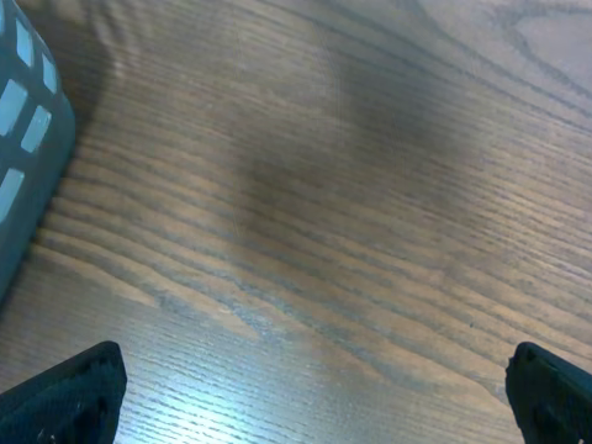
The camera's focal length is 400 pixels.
The brown wooden table at column 411, row 185 lies at roughly 24.7 cm from the camera.
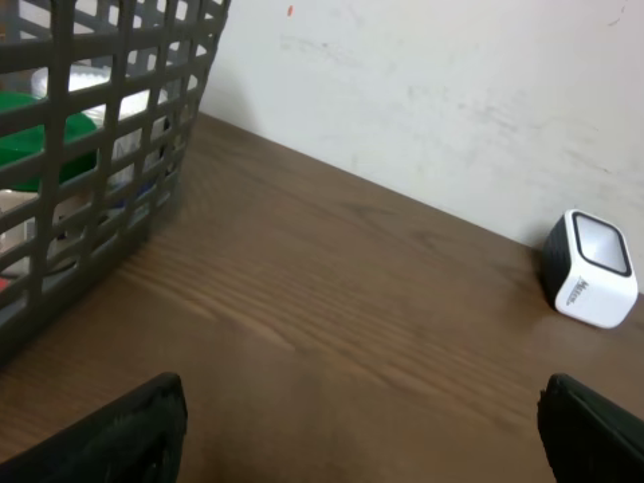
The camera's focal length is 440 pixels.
The scanner at column 591, row 269 lies at roughly 45.5 cm from the camera.
